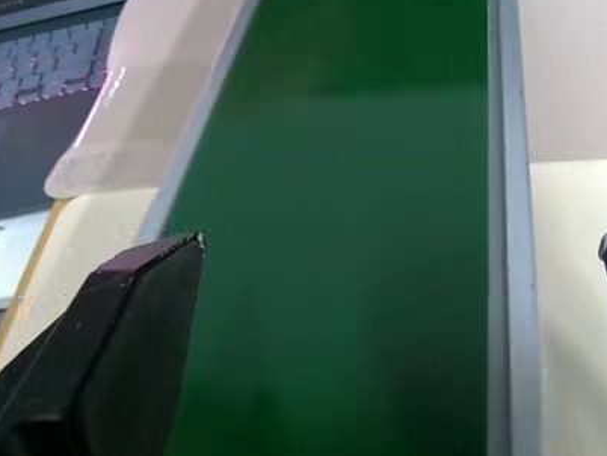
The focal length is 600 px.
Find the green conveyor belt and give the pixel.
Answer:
(358, 192)

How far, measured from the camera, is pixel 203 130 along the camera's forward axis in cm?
17.9

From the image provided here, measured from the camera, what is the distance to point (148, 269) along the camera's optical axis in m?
0.08

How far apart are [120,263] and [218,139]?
0.301ft

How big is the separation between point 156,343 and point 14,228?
0.34m

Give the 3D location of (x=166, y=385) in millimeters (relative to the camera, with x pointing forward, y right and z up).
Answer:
(84, -19, -22)

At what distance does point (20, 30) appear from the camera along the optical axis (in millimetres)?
517

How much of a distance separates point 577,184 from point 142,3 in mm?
276

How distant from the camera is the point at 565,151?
200 mm

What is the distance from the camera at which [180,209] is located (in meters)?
0.15

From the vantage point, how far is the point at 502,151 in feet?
0.49

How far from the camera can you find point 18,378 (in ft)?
0.22

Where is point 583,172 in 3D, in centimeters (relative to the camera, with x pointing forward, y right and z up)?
(19.3, 9.5, 1.9)

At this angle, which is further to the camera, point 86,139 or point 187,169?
point 86,139

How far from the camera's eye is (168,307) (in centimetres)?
8.8

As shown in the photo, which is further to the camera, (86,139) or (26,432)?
(86,139)

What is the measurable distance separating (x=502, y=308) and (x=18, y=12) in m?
0.51
